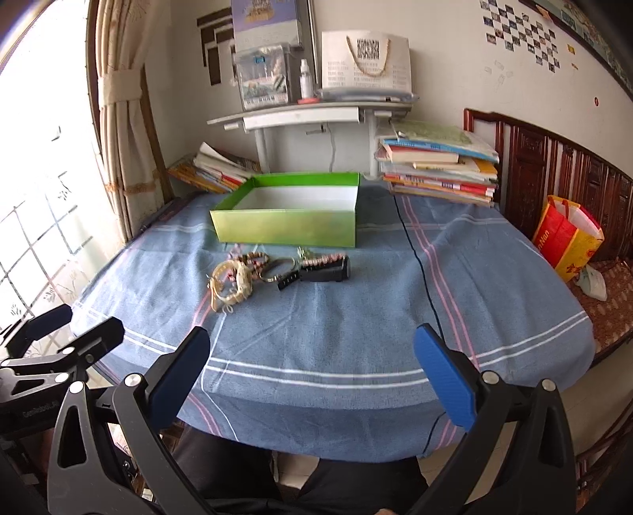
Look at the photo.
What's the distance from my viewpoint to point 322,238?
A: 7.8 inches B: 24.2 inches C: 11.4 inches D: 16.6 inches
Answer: D: 16.6 inches
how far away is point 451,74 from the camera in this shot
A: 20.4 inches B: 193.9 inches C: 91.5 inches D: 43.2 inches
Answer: A: 20.4 inches
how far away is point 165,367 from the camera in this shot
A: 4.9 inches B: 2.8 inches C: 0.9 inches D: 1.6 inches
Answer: B: 2.8 inches
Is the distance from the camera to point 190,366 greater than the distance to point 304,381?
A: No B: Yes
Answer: A: No
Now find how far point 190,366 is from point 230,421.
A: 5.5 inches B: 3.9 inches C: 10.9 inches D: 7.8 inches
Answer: C: 10.9 inches
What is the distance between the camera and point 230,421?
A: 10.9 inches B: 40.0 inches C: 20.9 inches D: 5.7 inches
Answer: A: 10.9 inches
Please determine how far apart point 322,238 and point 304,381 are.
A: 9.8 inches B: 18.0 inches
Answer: A: 9.8 inches
